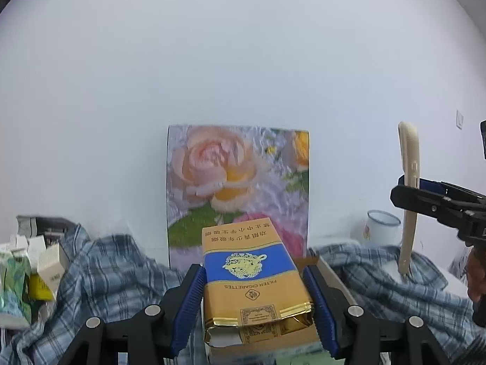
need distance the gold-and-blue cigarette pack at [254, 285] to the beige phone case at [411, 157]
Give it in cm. Approximately 15 centimetres.
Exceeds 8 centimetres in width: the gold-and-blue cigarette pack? Nope.
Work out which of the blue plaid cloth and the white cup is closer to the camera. The blue plaid cloth.
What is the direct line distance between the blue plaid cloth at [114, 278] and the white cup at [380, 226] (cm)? Approximately 62 centimetres.
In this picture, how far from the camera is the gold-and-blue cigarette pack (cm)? Approximately 11 centimetres.
